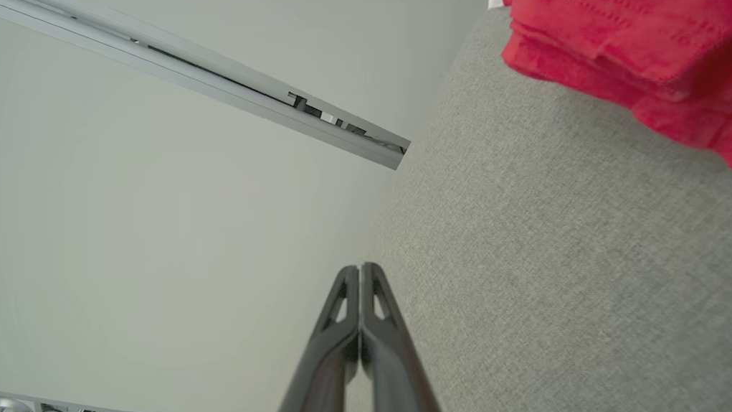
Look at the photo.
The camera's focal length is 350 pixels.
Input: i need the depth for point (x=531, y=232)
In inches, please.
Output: 7 in
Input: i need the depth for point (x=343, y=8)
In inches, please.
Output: 24 in
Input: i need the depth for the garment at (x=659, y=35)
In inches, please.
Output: 5 in
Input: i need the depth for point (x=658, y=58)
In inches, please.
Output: 5 in
